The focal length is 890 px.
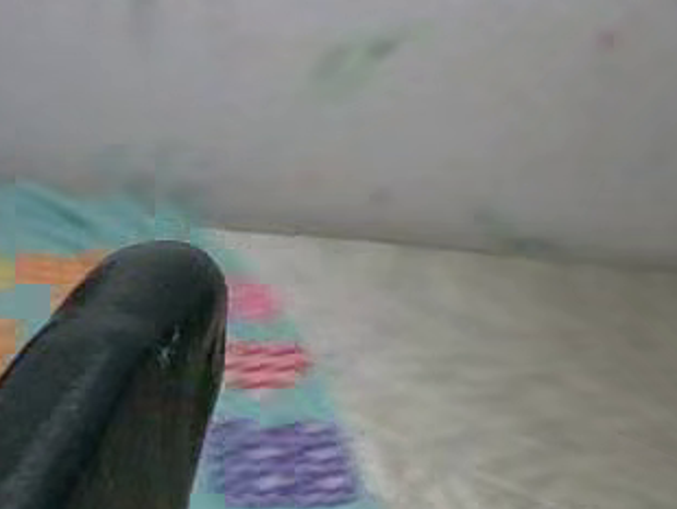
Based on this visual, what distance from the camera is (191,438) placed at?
91 millimetres

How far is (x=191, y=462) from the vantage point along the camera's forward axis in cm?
9.2

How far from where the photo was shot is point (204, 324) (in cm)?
9.3

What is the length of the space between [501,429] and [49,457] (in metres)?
0.901

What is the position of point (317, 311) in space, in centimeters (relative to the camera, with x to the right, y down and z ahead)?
(-2.3, 7.1, 112.3)

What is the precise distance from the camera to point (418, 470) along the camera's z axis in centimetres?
83.7

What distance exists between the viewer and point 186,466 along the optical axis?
0.090 metres

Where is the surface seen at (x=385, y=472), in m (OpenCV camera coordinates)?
(0.046, 0.203, 0.825)

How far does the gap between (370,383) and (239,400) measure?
0.502ft

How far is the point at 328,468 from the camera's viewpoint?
815mm

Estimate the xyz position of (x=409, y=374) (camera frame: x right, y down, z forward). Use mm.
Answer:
(83, 137, 1009)

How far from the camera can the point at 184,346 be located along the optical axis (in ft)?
0.283

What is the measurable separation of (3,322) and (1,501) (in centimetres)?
93.5

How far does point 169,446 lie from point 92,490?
0.056 ft

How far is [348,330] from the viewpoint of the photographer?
1.085 metres

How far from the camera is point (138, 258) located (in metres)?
0.094
